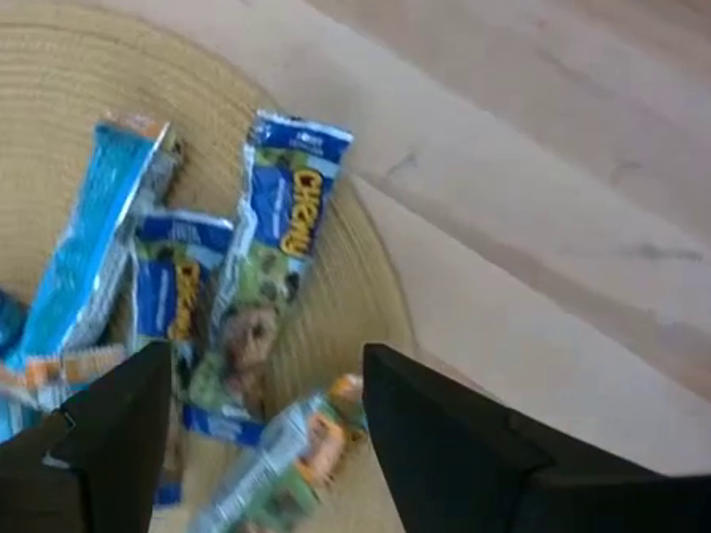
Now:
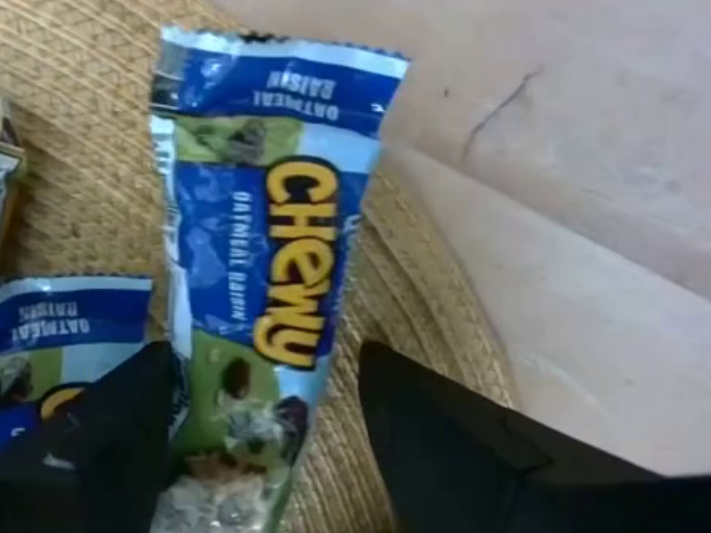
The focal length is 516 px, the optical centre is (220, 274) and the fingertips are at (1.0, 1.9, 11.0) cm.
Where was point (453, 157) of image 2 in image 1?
[378, 184]
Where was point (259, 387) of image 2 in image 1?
[278, 268]
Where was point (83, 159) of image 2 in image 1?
[205, 164]
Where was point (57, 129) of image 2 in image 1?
[197, 150]
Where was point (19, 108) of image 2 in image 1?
[183, 140]
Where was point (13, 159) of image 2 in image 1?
[176, 160]
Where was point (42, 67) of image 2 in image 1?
[194, 122]
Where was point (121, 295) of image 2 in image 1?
[217, 229]
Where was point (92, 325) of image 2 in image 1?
[202, 239]
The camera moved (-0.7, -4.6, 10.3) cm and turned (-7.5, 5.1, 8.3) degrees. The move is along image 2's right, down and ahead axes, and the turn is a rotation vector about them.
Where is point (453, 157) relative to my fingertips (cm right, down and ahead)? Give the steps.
Same point in image 1: (378, 184)
Lens distortion: small
Without the rotation = (378, 184) rotated by (7.5, -5.1, -8.3) degrees = (314, 96)
Shift in x = 314 − 453 = -139 px
Pixels from centre = 314 − 220 = 94 px
Depth = (focal length × move right − pixels from centre × move ahead) ÷ shift = (516 × (-0.7) − 94 × 10.3) ÷ (-139) = (-361.2 − 968.2) ÷ (-139) = -1329.4 ÷ (-139) = 9.6 cm
Right of the camera = (x − centre x) × depth ÷ focal length = (453 − 220) × 9.6 ÷ 516 = 4.3 cm
Down from the camera = (y − centre y) × depth ÷ focal length = (157 − 274) × 9.6 ÷ 516 = -2.2 cm
Offset = (right, down, depth) − fingertips = (4.3, -2.2, 9.6) − (1.0, 1.9, 11.0) = (3.3, -4.1, -1.4) cm
Would the fingertips close on that exact spot? no
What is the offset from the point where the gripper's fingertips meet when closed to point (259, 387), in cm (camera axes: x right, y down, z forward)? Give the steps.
Same point in image 1: (278, 268)
Lens distortion: small
Without the rotation = (278, 268) rotated by (7.5, -5.1, -8.3) degrees = (226, 195)
Shift in y = 195 − 387 = -192 px
Pixels from centre = 195 − 274 = -79 px
Depth = (focal length × move down − pixels from centre × move ahead) ÷ shift = (516 × (-4.6) − (-79) × 10.3) ÷ (-192) = (-2373.6 − (-813.7)) ÷ (-192) = -1559.9 ÷ (-192) = 8.1 cm
Right of the camera = (x − centre x) × depth ÷ focal length = (259 − 220) × 8.1 ÷ 516 = 0.6 cm
Down from the camera = (y − centre y) × depth ÷ focal length = (387 − 274) × 8.1 ÷ 516 = 1.8 cm
Offset = (right, down, depth) − fingertips = (0.6, 1.8, 8.1) − (1.0, 1.9, 11.0) = (-0.4, -0.1, -2.9) cm
Would the fingertips close on that exact spot? maybe
